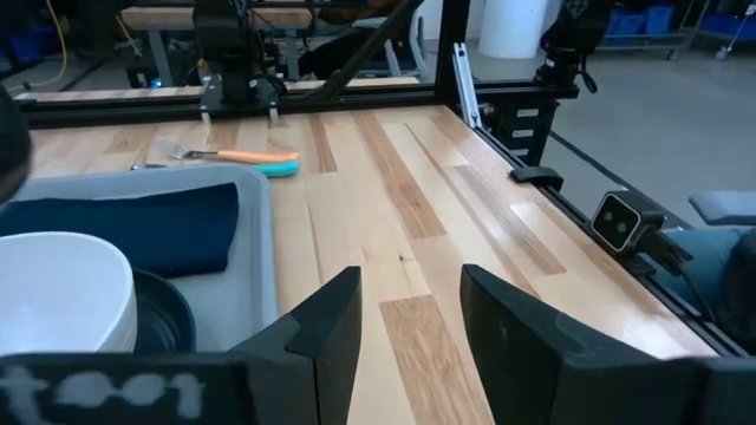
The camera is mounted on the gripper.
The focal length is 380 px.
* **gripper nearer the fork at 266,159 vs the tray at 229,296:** the tray
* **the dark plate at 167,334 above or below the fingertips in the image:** below
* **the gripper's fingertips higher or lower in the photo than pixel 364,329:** higher
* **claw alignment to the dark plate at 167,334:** left 159 mm and down 113 mm
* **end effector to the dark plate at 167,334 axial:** 123 mm
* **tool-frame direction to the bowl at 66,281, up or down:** down
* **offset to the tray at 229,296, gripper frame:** left 134 mm, down 113 mm and forward 174 mm
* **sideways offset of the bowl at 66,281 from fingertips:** left 211 mm
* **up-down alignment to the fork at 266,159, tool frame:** down 46 mm
